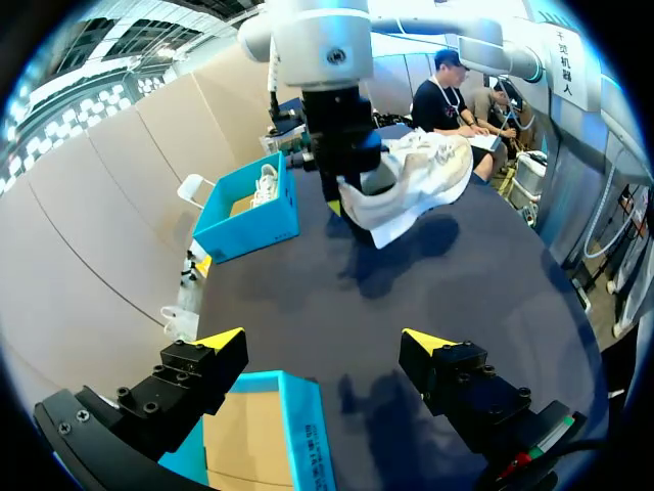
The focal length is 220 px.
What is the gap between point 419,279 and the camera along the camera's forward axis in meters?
0.427

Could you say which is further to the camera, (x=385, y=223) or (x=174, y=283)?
(x=174, y=283)

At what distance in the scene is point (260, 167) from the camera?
31.92 inches

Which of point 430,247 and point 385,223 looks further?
point 430,247

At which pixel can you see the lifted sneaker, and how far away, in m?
[413,169], 0.275 m

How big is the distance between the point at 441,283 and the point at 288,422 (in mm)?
381

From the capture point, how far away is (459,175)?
0.297 metres

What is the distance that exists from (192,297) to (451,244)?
2.067 metres

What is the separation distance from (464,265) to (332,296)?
30.7cm

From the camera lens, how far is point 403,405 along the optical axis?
27.9 cm

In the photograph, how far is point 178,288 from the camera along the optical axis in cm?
174.3

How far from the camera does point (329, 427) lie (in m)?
0.285

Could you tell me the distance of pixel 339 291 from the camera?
0.469 metres

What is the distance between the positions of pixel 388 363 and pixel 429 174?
1.067 ft

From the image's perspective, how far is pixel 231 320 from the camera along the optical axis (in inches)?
19.53

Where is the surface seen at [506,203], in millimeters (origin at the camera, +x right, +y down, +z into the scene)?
(550, -145, 470)

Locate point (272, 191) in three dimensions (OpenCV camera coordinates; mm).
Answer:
(-169, -190, 667)

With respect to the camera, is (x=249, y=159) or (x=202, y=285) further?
(x=249, y=159)
